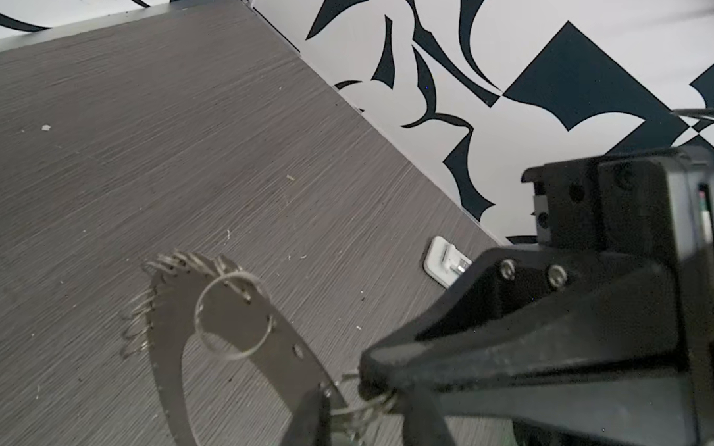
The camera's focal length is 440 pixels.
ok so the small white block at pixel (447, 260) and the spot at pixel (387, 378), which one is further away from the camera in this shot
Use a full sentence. For the small white block at pixel (447, 260) versus the spot at pixel (387, 378), the deeper object is the small white block at pixel (447, 260).
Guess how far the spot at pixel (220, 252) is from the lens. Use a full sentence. The spot at pixel (220, 252) appears at a camera distance of 481 mm.
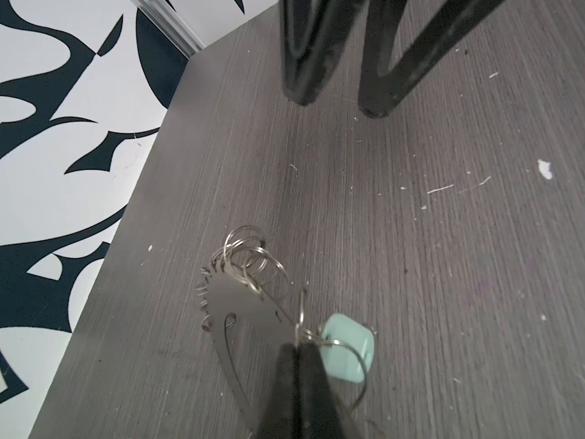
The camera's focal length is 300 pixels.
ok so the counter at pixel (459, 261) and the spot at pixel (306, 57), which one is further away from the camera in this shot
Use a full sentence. For the counter at pixel (459, 261) versus the spot at pixel (306, 57), the deeper object is the counter at pixel (459, 261).
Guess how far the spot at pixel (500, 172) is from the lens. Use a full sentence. The spot at pixel (500, 172) appears at a camera distance of 184 mm.
